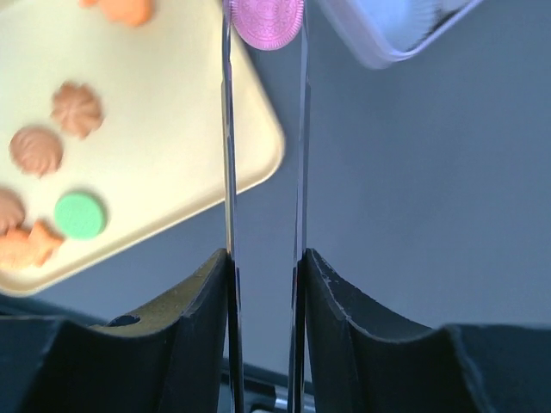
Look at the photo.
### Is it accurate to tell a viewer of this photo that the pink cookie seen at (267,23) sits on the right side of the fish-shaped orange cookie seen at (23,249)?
Yes

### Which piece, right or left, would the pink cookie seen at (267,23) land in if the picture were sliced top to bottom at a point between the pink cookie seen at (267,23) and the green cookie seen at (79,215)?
Right

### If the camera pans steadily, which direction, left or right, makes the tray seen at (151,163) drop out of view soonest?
Right

